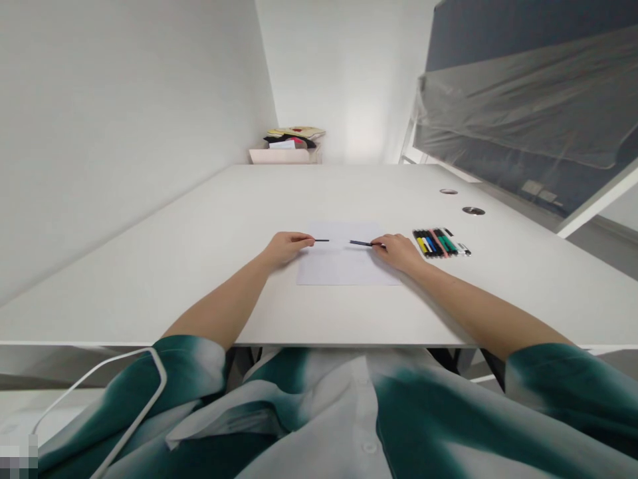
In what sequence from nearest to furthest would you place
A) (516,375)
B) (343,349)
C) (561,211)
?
(516,375)
(343,349)
(561,211)

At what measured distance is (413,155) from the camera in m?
1.71

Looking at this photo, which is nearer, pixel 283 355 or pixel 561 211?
pixel 283 355

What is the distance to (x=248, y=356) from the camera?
514mm

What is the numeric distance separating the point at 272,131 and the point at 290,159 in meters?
0.61

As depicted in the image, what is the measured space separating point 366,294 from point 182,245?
487mm

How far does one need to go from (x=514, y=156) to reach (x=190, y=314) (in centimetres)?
115.3

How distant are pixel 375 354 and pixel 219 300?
285 millimetres

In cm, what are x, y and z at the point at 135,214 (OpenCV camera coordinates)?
(-59.0, -10.7, 70.9)

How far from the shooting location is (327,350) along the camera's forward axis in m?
0.36

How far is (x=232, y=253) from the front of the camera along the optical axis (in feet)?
1.69

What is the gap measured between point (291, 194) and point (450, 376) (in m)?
0.82

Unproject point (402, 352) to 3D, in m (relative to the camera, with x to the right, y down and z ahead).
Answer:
(0.154, 0.274, 0.368)

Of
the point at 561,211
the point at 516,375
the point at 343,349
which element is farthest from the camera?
the point at 561,211

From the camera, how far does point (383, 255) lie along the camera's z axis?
426 millimetres

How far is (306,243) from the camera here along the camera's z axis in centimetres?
45.7

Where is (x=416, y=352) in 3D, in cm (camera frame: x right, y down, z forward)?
(18.2, 27.8, 37.1)

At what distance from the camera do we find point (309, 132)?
189.7cm

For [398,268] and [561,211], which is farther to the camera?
[561,211]

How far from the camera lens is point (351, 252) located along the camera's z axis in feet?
1.64

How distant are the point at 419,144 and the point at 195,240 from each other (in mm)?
2024

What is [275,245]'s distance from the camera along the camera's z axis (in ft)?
1.40

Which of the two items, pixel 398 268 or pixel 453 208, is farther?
pixel 453 208
